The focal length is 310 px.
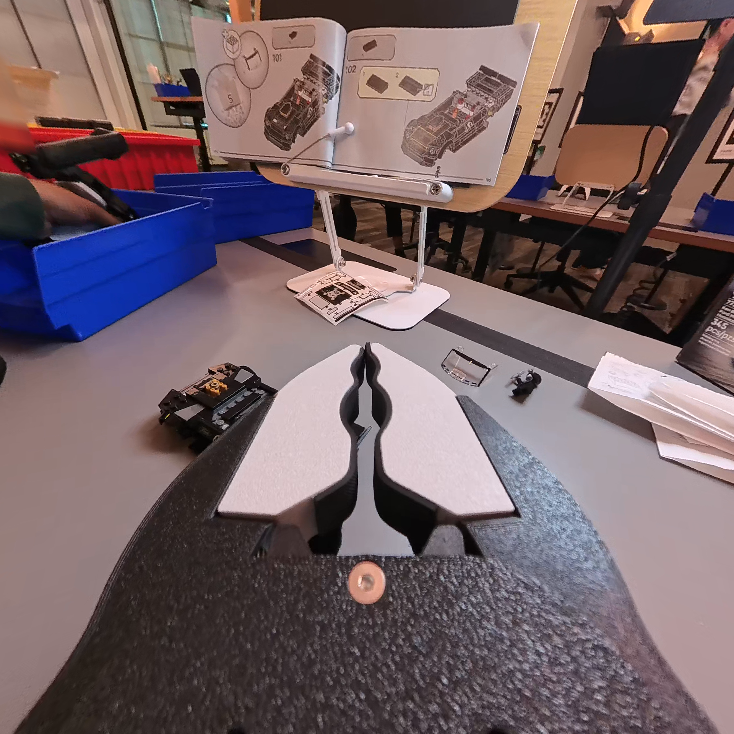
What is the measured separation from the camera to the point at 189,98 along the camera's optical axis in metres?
2.675

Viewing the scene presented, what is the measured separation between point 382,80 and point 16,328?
1.548 ft

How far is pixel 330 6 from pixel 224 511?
485 mm

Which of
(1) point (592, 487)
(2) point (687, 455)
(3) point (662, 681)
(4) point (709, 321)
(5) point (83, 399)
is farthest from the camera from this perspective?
(4) point (709, 321)

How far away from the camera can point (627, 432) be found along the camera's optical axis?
276 mm

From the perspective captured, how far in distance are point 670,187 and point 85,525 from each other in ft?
2.137

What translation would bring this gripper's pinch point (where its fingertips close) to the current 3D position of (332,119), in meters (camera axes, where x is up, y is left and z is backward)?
(0.266, 0.039, -0.197)

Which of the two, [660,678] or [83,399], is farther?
[83,399]

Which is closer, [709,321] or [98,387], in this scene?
[98,387]

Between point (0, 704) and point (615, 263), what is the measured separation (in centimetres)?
65.7

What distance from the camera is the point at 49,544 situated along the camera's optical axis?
0.177 meters

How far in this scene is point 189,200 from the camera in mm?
495

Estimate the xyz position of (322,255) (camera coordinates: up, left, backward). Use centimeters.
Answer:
(22.5, 9.0, -62.2)

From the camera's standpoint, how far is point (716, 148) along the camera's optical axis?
1.814 m

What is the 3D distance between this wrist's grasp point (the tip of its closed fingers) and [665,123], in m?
1.648

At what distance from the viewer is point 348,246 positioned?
26.95 inches

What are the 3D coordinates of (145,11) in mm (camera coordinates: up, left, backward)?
(5245, 3267, -4541)

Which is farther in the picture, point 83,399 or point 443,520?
point 83,399

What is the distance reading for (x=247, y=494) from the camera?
0.220 feet

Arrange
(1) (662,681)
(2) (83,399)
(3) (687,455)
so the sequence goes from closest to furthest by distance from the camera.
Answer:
(1) (662,681) < (3) (687,455) < (2) (83,399)

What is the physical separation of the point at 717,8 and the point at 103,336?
0.682 m

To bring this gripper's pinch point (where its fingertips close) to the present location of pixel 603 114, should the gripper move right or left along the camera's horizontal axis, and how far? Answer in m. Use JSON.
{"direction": "right", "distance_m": 0.889}

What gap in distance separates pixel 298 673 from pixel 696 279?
4.197 metres

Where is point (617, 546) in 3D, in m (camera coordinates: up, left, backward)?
(-0.114, -0.158, -0.195)

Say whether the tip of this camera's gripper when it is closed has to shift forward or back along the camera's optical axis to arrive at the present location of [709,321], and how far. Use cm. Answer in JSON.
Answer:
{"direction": "forward", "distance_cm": 19.1}

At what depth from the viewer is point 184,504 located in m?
0.065

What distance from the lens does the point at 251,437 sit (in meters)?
0.082
